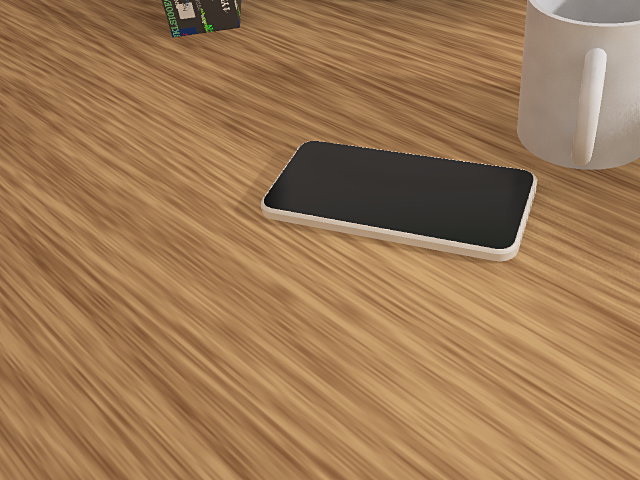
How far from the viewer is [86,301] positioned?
0.37 metres

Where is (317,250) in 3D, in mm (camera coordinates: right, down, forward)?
(-1, 6, 373)

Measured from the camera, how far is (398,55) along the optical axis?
51.4 centimetres

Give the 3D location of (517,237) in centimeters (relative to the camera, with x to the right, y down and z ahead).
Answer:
(9.8, -0.1, 35.0)

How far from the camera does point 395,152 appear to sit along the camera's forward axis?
1.357 ft

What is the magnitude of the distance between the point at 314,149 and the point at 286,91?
8.8 centimetres

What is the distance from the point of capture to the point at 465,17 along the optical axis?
1.785 feet

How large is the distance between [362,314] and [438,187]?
0.09 m

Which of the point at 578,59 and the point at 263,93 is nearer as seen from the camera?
the point at 578,59

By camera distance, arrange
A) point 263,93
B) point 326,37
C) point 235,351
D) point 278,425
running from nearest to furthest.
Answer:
1. point 278,425
2. point 235,351
3. point 263,93
4. point 326,37

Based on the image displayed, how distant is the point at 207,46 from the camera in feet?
1.84

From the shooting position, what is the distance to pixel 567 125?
38.0 centimetres

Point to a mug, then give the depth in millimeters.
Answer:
[561, 78], 365 millimeters

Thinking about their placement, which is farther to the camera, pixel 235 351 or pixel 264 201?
pixel 264 201

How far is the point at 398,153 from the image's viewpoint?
0.41 m

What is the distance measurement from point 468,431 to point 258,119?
268 mm

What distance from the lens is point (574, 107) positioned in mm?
371

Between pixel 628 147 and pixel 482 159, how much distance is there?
79 mm
